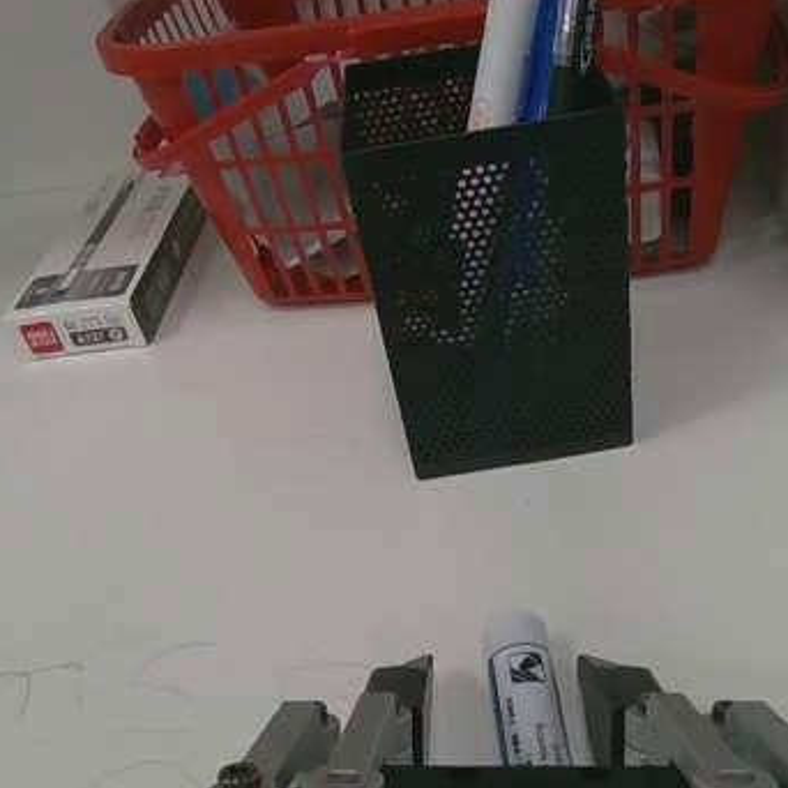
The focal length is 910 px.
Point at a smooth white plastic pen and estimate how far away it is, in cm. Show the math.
Position in the image: (524, 692)
Opposite edges: (492, 696), (558, 686)
Size in pixels = √((558 − 492)² + (696 − 686)²) = 67 px
True size ≈ 1.6 cm
Depth = focal length × true size ÷ size in pixels = 910 × 1.6 ÷ 67 = 21.7 cm
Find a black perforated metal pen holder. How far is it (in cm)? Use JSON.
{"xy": [505, 270], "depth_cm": 24.8}
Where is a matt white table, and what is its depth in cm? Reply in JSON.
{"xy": [17, 611], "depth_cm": 27.9}
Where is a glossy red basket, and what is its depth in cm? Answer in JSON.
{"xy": [314, 81], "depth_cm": 29.7}
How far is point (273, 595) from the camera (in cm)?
26.8
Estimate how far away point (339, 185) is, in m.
0.333
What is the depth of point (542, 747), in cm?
20.1
